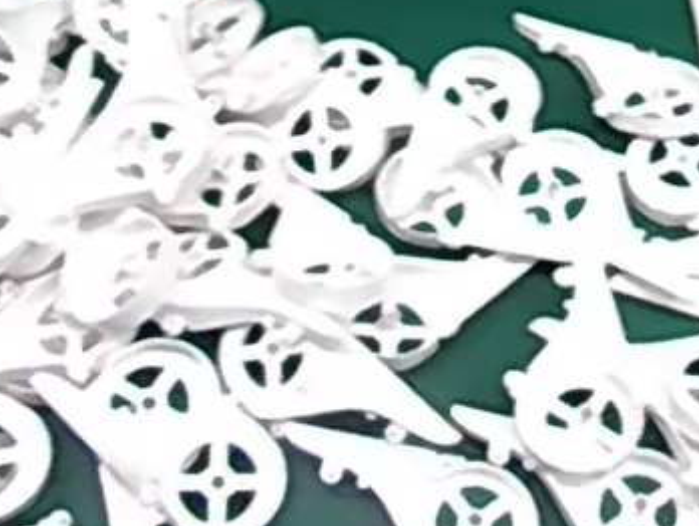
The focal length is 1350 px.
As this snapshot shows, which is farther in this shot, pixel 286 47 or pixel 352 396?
pixel 286 47

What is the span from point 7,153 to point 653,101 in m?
0.261

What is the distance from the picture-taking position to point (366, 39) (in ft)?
1.910

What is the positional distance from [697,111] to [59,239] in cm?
26.0

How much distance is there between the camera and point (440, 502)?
492 millimetres

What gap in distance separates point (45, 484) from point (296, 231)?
12.7cm

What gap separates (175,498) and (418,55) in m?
0.216

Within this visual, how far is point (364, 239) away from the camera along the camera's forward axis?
1.727 feet

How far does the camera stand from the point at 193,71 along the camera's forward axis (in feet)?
1.811

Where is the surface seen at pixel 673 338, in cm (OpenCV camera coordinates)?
(12.4, 2.9, 50.8)

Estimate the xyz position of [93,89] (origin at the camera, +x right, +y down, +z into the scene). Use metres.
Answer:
(-0.100, -0.069, 0.539)

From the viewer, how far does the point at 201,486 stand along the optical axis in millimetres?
484

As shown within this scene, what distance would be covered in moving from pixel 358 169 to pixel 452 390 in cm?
9.8

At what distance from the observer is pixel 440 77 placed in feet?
1.827

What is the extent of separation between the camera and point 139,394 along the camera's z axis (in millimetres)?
509

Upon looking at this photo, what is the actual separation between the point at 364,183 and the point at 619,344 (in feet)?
0.401

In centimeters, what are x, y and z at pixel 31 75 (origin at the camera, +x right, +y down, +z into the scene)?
(-12.5, -7.5, 54.2)

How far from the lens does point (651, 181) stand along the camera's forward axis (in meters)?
0.537

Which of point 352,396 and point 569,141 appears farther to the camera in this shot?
point 569,141

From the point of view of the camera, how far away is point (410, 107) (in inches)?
21.77
